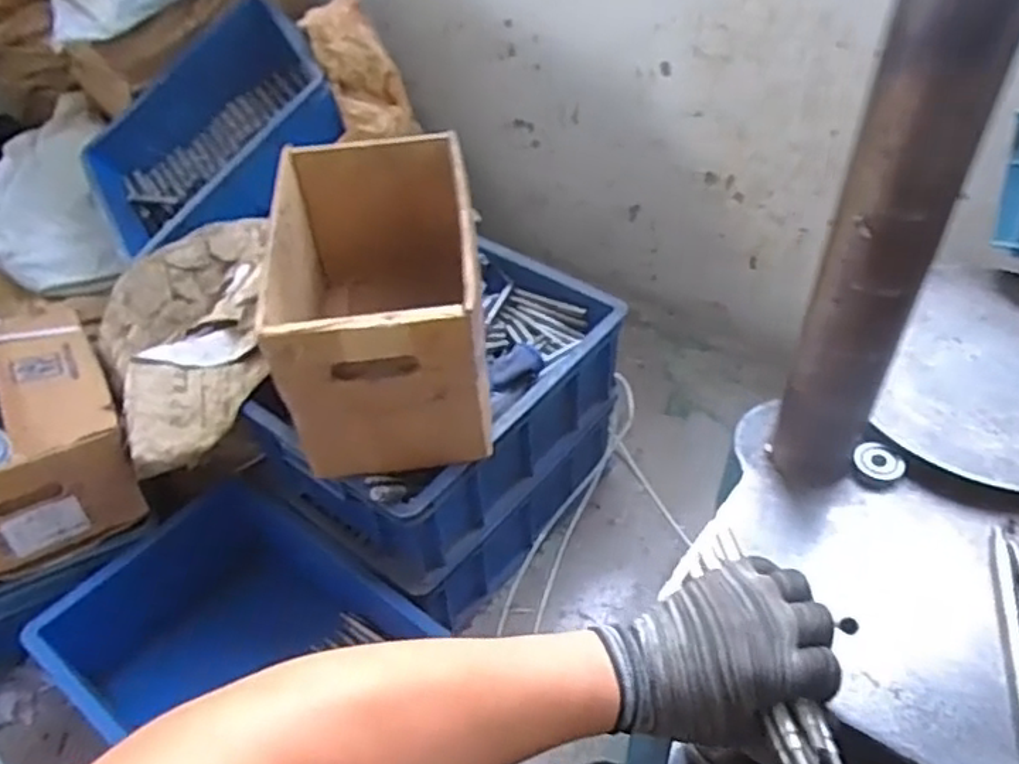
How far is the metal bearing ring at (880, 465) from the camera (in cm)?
63.4
